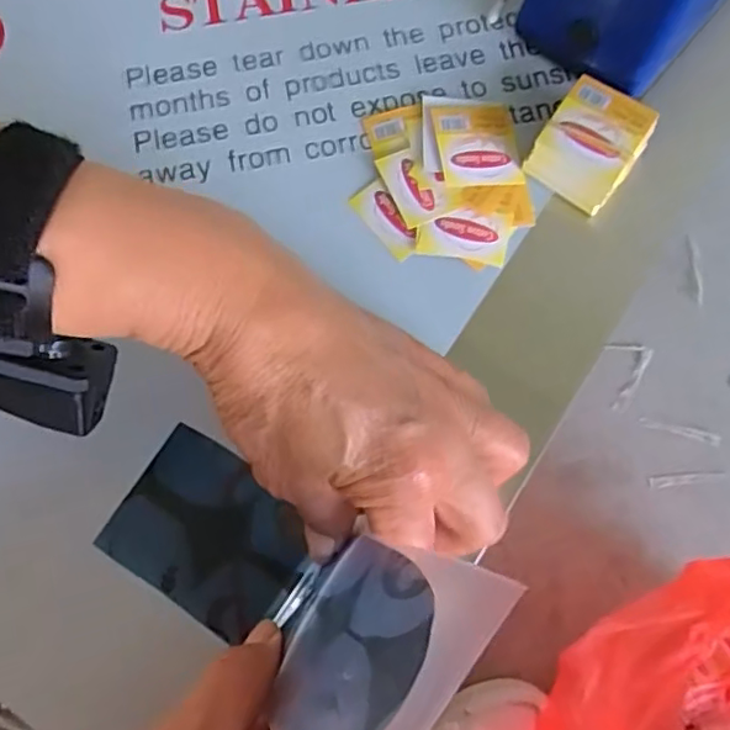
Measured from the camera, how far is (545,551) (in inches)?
28.39

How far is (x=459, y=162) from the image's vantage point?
0.33 meters

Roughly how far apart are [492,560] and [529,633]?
0.08 metres

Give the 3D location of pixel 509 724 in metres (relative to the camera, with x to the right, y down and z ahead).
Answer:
(0.132, 0.329, 0.637)

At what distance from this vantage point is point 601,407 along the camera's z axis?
77.4 cm

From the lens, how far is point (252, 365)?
0.21m

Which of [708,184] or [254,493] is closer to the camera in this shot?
[254,493]

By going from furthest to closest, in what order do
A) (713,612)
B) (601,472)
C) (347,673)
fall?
(601,472) > (713,612) > (347,673)

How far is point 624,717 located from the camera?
1.470 feet

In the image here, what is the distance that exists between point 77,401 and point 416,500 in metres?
0.12

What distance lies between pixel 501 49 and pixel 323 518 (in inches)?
9.81

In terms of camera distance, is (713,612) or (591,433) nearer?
(713,612)

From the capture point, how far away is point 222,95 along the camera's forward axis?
0.34 meters

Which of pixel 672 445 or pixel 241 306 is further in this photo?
pixel 672 445

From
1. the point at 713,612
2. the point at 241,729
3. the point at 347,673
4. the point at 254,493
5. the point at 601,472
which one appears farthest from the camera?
the point at 601,472

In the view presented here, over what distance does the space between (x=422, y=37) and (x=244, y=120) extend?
0.326ft

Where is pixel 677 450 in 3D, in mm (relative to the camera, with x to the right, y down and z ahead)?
(340, 93, 757)

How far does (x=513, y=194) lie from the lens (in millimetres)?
325

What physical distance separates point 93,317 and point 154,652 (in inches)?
5.55

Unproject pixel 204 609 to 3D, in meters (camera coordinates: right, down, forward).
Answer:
(-0.063, 0.096, 0.274)

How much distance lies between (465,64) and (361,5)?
0.206 ft

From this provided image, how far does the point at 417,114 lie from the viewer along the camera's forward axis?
33.6cm

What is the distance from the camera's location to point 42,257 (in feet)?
0.62
